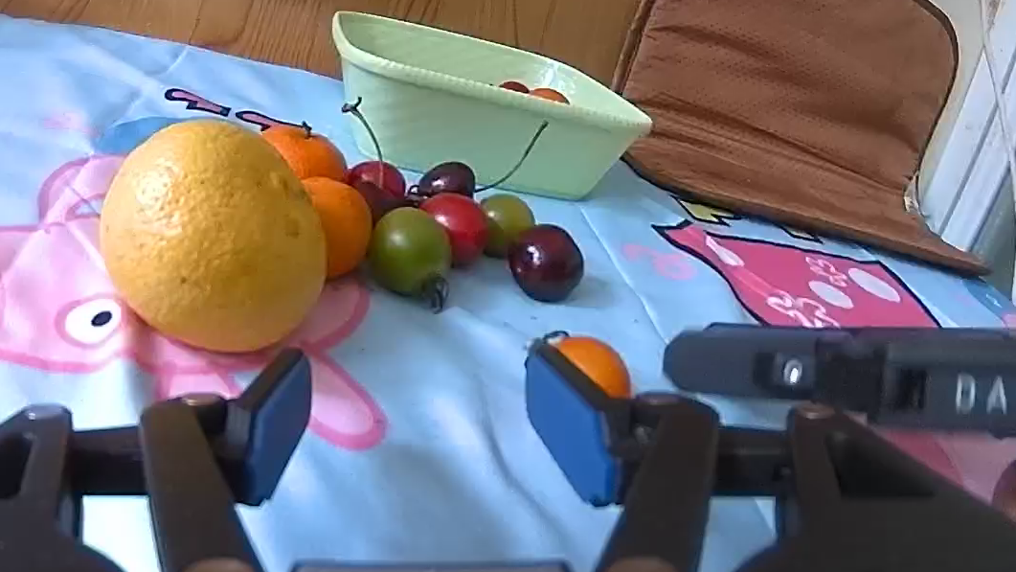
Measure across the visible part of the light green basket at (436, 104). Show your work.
Actual size: about 15.3 cm
Edge pixels: (343, 80), (628, 148)
Size in pixels = sqrt((628 - 343)^2 + (148 - 80)^2) = 293 px
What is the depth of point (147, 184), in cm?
17.3
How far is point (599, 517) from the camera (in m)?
0.17
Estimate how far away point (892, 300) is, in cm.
37.9
